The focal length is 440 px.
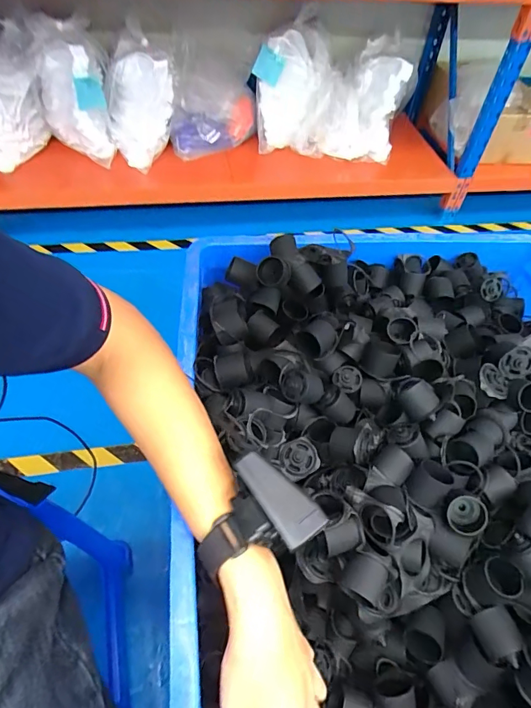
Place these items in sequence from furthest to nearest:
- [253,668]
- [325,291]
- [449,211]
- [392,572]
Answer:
1. [449,211]
2. [325,291]
3. [392,572]
4. [253,668]

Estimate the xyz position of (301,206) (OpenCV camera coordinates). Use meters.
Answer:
(0.141, -0.575, 1.709)

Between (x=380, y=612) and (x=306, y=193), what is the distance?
1496 mm

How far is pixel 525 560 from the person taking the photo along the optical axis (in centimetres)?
33.1

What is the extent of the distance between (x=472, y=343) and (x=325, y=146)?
1.433m

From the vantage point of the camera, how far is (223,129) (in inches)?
63.00

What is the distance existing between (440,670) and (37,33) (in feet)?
6.035

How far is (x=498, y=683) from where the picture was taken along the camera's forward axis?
338mm

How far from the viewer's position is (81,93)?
144.1 cm

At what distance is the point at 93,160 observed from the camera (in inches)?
61.56

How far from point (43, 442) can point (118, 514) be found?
25.2cm

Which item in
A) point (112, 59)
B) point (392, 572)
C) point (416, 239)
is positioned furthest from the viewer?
point (112, 59)

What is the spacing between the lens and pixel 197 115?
5.102ft

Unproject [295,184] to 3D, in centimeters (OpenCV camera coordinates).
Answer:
(11.0, -62.0, 160.2)

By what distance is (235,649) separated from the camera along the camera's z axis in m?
0.291

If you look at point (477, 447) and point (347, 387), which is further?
point (347, 387)

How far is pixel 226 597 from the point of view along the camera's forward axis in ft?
0.970

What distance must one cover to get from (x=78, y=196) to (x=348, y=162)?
1.025m

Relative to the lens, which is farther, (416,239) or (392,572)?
(416,239)

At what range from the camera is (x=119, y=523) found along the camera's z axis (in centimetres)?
97.9

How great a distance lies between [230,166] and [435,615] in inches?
62.41

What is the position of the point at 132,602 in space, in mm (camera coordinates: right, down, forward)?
(-266, 498, 878)

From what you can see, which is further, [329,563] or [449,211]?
[449,211]
